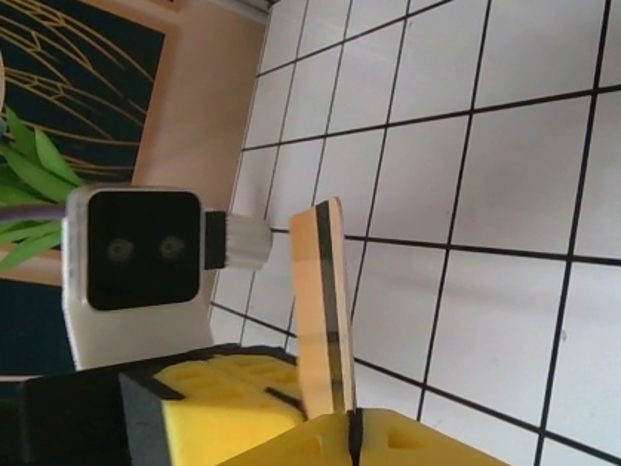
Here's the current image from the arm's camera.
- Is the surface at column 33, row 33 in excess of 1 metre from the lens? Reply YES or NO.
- NO
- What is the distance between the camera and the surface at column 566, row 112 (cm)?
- Approximately 35.0 centimetres
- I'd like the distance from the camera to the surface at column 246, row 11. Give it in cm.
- Approximately 82.3 centimetres
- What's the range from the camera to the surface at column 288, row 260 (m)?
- Approximately 0.612 metres
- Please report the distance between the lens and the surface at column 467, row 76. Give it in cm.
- Approximately 43.3 centimetres
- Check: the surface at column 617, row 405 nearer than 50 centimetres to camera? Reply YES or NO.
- YES
